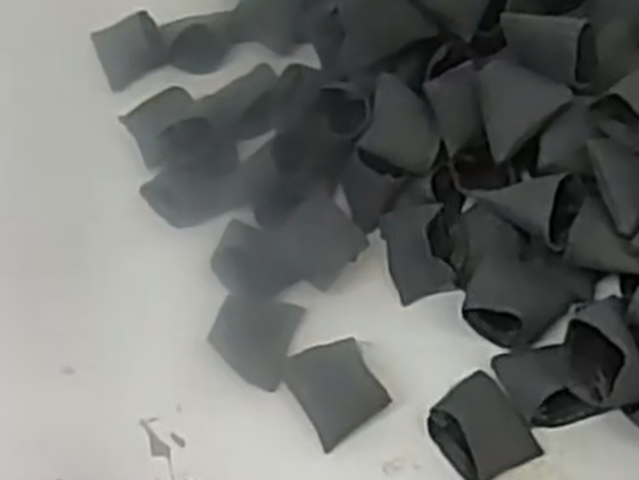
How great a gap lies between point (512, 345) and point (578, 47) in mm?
130

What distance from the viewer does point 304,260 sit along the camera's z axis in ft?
1.519

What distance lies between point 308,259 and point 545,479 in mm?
138

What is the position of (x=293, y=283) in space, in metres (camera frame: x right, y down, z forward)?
(-0.012, 0.019, 0.460)

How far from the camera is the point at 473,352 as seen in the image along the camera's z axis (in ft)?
1.475

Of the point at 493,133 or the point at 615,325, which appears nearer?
the point at 615,325

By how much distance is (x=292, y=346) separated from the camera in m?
0.447

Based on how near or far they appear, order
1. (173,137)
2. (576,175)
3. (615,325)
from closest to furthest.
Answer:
(615,325)
(576,175)
(173,137)

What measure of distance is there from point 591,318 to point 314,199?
5.37 inches

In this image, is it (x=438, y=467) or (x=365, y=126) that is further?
(x=365, y=126)

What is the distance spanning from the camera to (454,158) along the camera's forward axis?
47.2cm

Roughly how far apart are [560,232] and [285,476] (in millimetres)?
155

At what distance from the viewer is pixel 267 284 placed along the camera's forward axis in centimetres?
46.1

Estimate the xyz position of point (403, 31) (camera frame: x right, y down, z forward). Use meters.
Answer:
(0.039, -0.096, 0.473)

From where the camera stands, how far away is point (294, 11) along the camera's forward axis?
0.541 meters

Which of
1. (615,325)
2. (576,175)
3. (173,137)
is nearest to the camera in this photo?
(615,325)

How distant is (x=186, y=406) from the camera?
440 millimetres

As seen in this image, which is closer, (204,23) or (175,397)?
(175,397)

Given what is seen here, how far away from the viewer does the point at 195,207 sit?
48.4 cm

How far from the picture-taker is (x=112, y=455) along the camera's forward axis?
1.407 feet

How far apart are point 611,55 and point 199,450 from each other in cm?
25.4

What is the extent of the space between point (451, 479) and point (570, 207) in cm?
12.7

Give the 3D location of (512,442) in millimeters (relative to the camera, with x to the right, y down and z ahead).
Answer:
(78, 82, 421)
